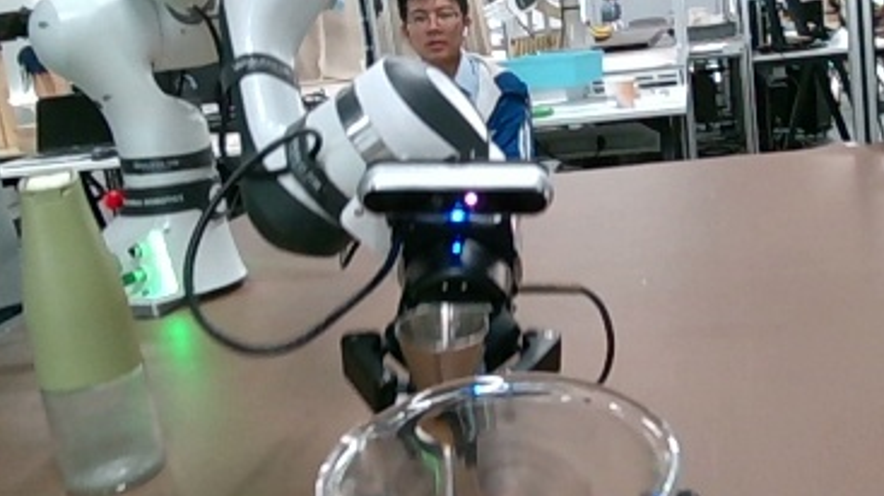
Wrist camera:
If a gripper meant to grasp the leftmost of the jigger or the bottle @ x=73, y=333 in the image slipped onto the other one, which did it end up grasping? the jigger
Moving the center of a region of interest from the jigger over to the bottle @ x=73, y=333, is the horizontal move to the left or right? left
